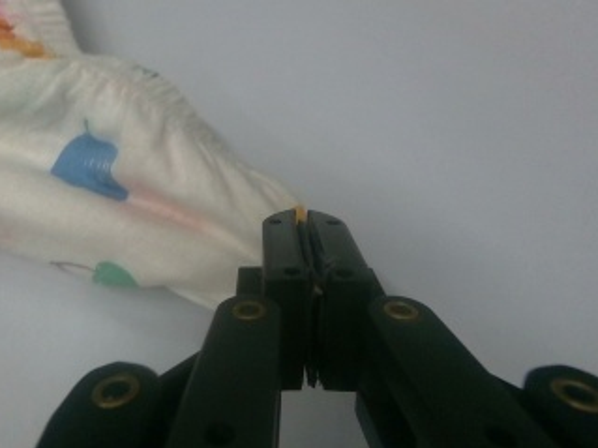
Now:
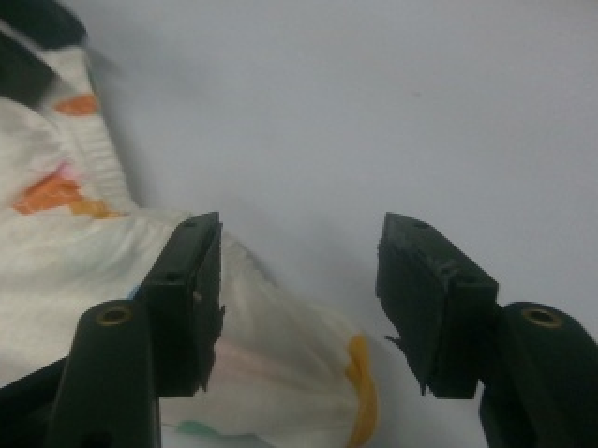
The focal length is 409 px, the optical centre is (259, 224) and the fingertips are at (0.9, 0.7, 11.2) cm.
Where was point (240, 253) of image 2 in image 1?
[184, 111]
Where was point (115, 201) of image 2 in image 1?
[56, 46]
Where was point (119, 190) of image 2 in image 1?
[61, 35]
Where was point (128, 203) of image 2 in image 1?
[71, 49]
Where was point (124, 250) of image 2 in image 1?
[52, 92]
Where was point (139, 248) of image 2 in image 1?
[70, 93]
